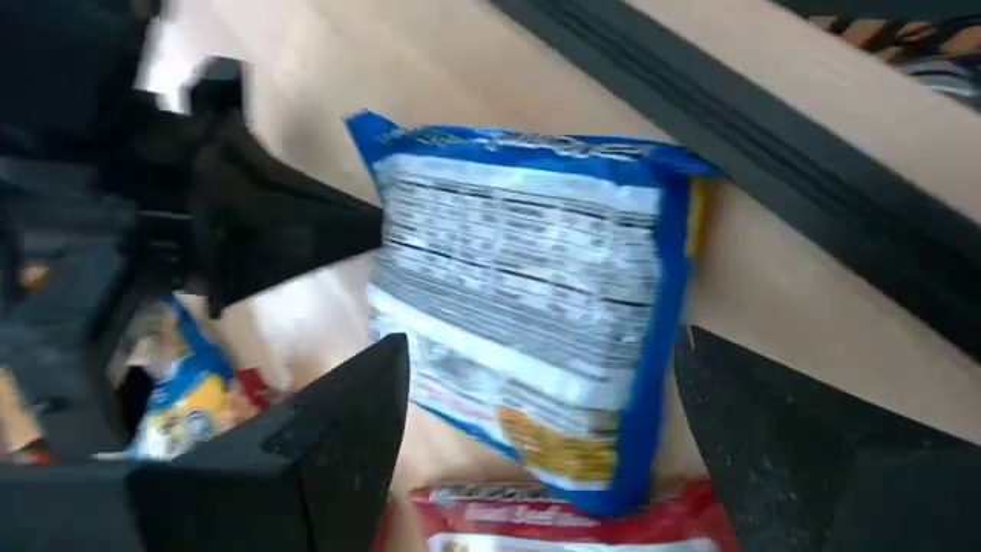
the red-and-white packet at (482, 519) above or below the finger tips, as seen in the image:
Below
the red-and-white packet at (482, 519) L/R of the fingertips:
Left
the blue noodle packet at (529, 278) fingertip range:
4.2 centimeters
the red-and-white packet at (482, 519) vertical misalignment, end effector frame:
8.4 centimeters down
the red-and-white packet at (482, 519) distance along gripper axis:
3.6 centimeters
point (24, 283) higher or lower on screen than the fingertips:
Higher
